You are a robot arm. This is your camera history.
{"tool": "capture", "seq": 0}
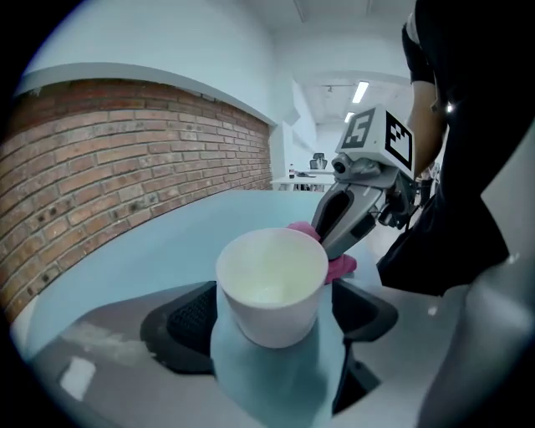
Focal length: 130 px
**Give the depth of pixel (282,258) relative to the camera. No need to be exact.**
7 cm

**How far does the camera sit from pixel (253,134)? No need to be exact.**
101 cm

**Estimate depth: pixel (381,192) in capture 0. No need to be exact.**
10 cm

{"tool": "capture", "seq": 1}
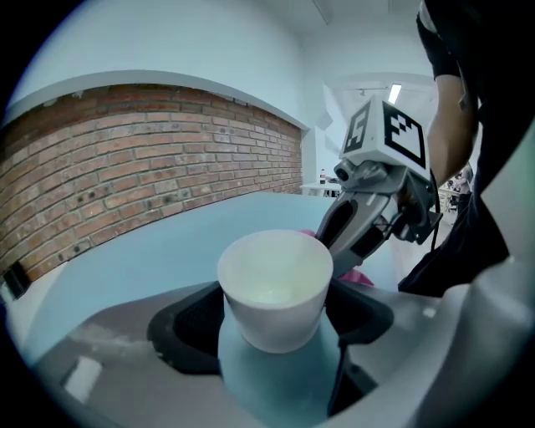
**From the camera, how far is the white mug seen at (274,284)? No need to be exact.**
9 cm

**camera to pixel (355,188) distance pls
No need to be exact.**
13 cm

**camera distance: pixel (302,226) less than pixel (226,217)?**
yes

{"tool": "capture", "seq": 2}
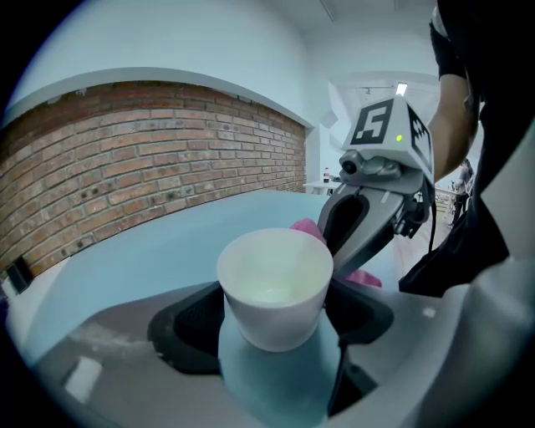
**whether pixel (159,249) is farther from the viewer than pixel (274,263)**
yes

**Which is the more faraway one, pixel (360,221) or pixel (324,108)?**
pixel (324,108)

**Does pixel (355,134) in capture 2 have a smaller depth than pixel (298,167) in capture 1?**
yes

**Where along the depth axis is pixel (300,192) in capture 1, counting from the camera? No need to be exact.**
149 cm

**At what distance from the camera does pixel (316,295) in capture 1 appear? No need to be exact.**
7 cm

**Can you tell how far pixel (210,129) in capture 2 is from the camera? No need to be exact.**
53 cm

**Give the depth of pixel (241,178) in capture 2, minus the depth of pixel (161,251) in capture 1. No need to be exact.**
52 cm

